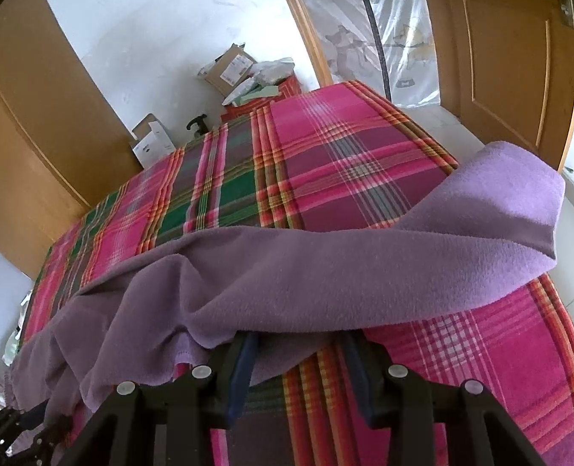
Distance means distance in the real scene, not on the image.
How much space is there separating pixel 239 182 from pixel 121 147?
1145 millimetres

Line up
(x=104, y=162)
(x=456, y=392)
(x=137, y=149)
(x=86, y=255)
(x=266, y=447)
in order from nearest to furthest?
1. (x=456, y=392)
2. (x=266, y=447)
3. (x=86, y=255)
4. (x=104, y=162)
5. (x=137, y=149)

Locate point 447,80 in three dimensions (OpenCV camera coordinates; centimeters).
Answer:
(97.1, -98.0, 119.3)

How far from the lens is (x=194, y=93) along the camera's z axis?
104.9 centimetres

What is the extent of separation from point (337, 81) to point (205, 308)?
1562mm

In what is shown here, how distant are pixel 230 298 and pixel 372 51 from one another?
5.366 feet

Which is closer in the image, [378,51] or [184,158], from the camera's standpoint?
[184,158]

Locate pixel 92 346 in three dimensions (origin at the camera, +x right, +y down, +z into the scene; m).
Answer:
(-0.160, 0.087, 0.152)

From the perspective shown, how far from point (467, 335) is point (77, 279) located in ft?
1.409

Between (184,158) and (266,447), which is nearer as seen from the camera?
(266,447)

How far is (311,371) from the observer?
115 millimetres

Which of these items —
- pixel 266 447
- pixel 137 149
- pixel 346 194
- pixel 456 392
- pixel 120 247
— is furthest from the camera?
pixel 137 149

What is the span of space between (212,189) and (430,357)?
0.238m

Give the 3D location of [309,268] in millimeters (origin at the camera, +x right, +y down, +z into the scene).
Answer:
(10, 16, 115)

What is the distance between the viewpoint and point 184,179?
0.996 ft

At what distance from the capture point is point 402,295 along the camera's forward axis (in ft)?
0.316

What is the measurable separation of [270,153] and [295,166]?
0.046 m

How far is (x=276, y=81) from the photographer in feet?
2.834

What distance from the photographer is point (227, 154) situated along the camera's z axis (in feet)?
0.974

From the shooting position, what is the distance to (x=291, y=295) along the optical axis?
0.107 meters

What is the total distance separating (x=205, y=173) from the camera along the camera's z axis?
0.950ft

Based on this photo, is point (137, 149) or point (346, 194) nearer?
point (346, 194)

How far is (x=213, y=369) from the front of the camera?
3.02 inches
